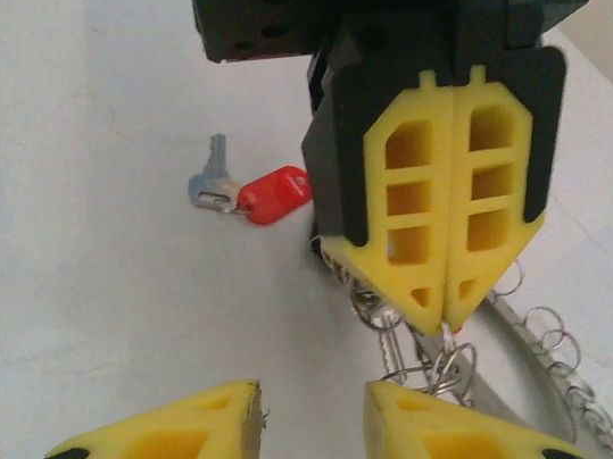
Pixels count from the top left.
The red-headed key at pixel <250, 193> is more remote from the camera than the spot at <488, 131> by 4 in.
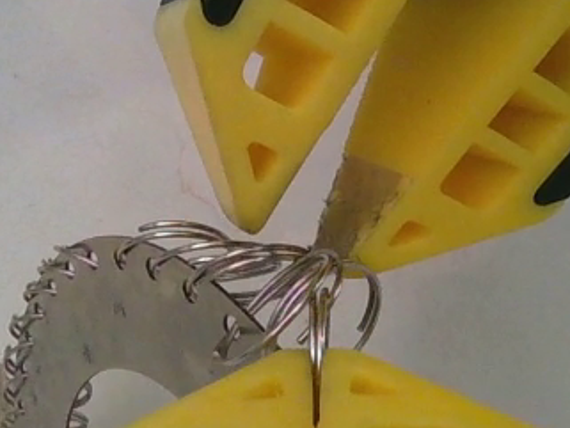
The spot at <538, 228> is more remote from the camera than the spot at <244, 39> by 5 in.
